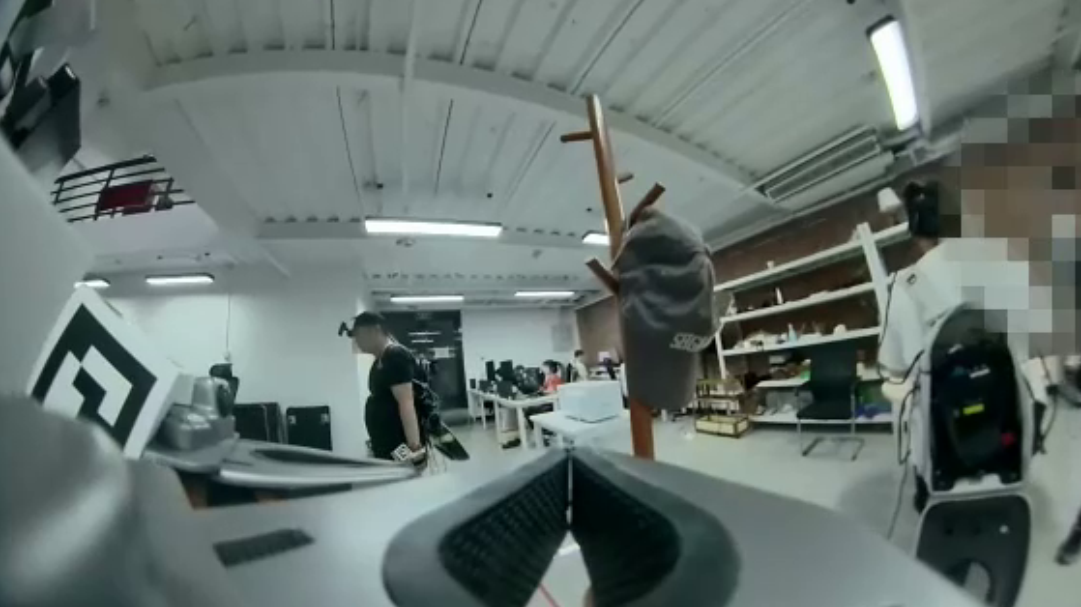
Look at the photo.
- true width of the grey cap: 12.4 cm
